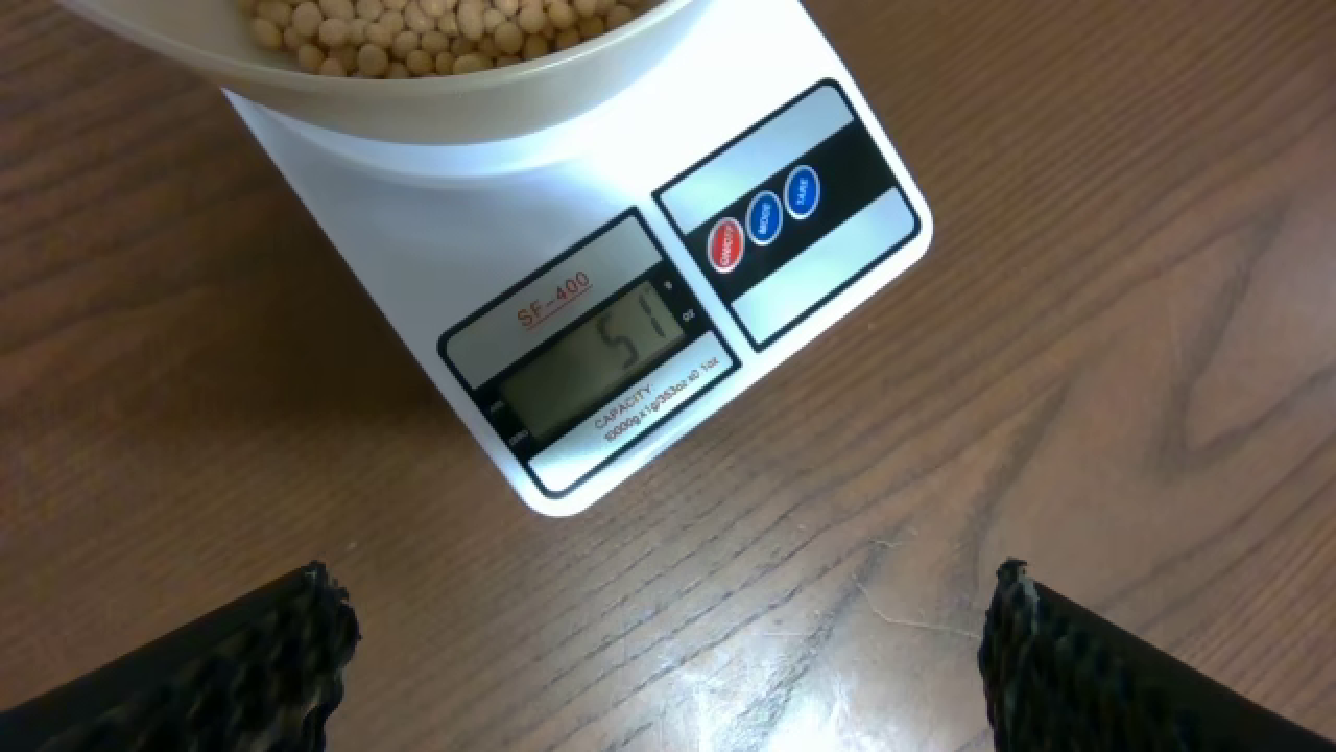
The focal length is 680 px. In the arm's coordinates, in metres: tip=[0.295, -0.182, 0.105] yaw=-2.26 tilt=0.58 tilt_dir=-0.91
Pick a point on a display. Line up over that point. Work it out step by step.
Display: at (608, 362)
Spot straight below the gripper: (617, 529)
Gap right in the picture: about -0.004 m
Gap up in the picture: about 0.049 m
Picture right, in the arm's axes = (cos(yaw), sin(yaw)) = (cos(-2.26), sin(-2.26)) = (-0.636, -0.772)
Picture up, in the arm's axes = (-sin(yaw), cos(yaw)) = (0.772, -0.636)
Move = gap right * picture right + gap up * picture up = -0.004 * (-0.636, -0.772) + 0.049 * (0.772, -0.636) = (0.040, -0.028) m
Goal = tip + move = (0.295, -0.182) + (0.040, -0.028) = (0.335, -0.210) m
Distance to move = sqrt(0.040^2 + (-0.028)^2) = 0.049 m
Lined up before moving (within 0.02 m)? 0.049 >= 0.02, so no
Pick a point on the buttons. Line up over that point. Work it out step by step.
Buttons: at (762, 216)
Spot straight below the gripper: (617, 529)
Gap right in the picture: about 0.040 m
Gap up in the picture: about 0.094 m
Picture right, in the arm's axes = (cos(yaw), sin(yaw)) = (cos(-2.26), sin(-2.26)) = (-0.636, -0.772)
Picture up, in the arm's axes = (-sin(yaw), cos(yaw)) = (0.772, -0.636)
Move = gap right * picture right + gap up * picture up = 0.040 * (-0.636, -0.772) + 0.094 * (0.772, -0.636) = (0.047, -0.091) m
Goal = tip + move = (0.295, -0.182) + (0.047, -0.091) = (0.342, -0.273) m
Distance to move = sqrt(0.047^2 + (-0.091)^2) = 0.102 m
Lined up before moving (within 0.02 m)? 0.102 >= 0.02, so no
